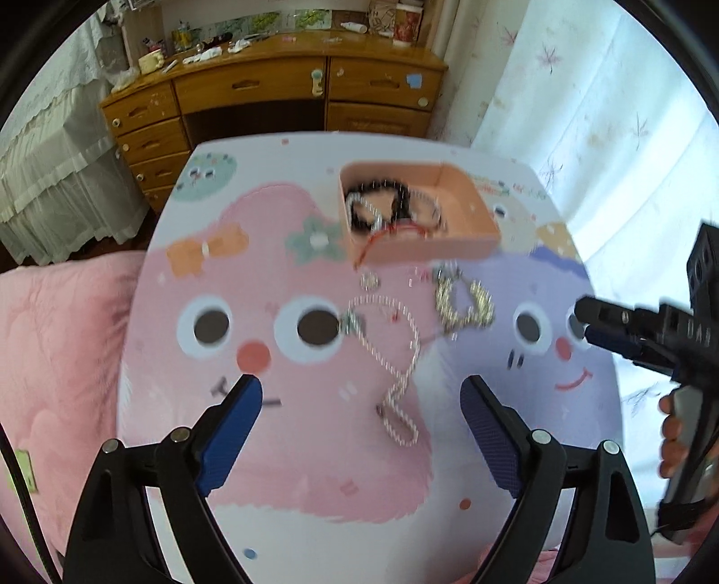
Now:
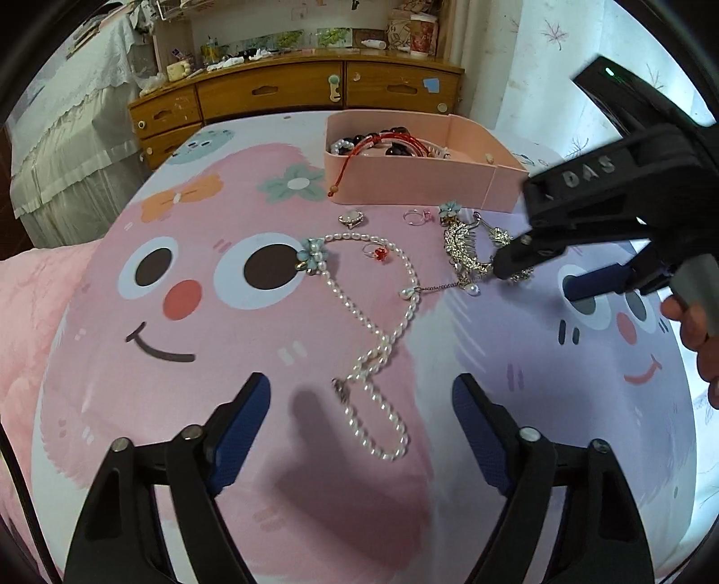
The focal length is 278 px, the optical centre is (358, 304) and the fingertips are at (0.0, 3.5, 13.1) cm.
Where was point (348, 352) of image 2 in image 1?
[381, 387]
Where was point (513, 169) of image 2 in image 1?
[490, 236]
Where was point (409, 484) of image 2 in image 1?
[420, 459]
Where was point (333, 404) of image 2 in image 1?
[376, 421]
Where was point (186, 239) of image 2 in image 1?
[234, 300]
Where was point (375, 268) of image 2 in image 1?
[390, 325]
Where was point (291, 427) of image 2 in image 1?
[355, 437]
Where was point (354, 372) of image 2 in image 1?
[387, 400]
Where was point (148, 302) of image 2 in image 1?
[220, 359]
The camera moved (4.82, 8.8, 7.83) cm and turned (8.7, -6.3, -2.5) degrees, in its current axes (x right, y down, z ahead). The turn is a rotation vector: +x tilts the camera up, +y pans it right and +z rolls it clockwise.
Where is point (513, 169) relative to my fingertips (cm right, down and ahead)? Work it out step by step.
In image 1: (490, 236)
Lens distortion: too large to triangulate
Estimated depth ≈ 18.7 cm
Right of the camera ≈ 13.1 cm
Down from the camera ≈ -11.5 cm
Offset = (right, down, depth) - fingertips = (13.1, -11.5, 18.7) - (0.0, 3.5, 13.1) = (13.1, -15.0, 5.6) cm
Between the fingers? no
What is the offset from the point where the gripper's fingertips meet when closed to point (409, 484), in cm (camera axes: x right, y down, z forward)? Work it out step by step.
In image 1: (420, 459)
Lens distortion: too large to triangulate
Estimated depth ≈ 11.2 cm
Right of the camera ≈ 2.5 cm
Down from the camera ≈ 8.7 cm
Offset = (right, down, depth) - fingertips = (2.5, 8.7, 11.2) - (0.0, 3.5, 13.1) = (2.5, 5.2, -1.9) cm
Between the fingers? no
